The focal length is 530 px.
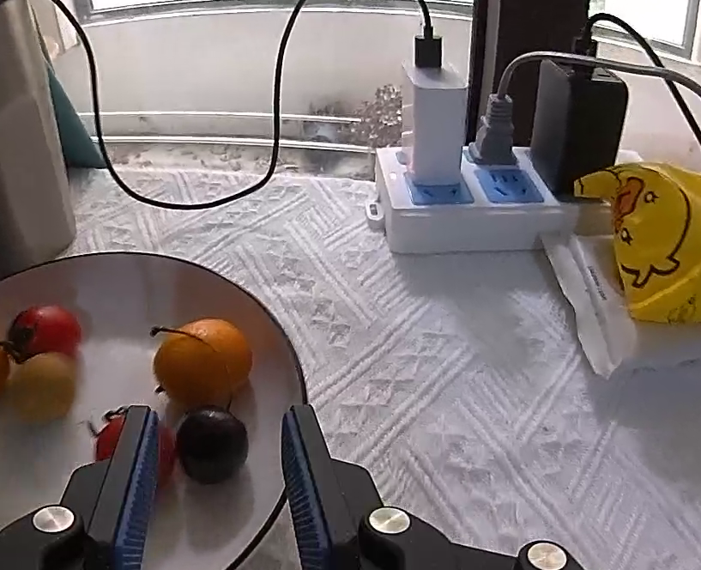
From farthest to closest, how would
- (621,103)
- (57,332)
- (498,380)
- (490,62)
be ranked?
(490,62)
(621,103)
(498,380)
(57,332)

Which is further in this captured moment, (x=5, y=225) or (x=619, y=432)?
(x=5, y=225)

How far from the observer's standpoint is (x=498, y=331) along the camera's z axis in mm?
239

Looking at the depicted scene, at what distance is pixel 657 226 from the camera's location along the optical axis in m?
0.208

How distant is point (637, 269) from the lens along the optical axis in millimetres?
216

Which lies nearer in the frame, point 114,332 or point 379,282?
point 114,332

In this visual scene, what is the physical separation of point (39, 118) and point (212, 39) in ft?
5.356

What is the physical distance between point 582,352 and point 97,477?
21.4 cm

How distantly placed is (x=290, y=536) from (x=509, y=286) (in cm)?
16.2

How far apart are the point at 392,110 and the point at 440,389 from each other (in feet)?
4.726

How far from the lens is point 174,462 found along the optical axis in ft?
0.553

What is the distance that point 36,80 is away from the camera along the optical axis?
0.688 ft

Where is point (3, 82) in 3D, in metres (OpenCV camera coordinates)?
(-0.153, -0.095, 0.190)

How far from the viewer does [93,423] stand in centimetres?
18.4

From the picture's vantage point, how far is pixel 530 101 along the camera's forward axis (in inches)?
12.37

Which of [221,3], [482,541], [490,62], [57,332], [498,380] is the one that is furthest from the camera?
[221,3]

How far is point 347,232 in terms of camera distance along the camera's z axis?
294mm

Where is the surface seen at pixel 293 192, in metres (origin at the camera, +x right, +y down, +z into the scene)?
(-0.034, -0.057, 0.321)

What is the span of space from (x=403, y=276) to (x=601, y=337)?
0.339 ft

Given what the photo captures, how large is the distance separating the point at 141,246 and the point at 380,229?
0.443ft

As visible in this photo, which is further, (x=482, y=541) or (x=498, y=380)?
(x=498, y=380)

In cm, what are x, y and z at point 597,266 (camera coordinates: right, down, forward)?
(12.4, -0.9, 24.2)

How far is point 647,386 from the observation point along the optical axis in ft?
0.702
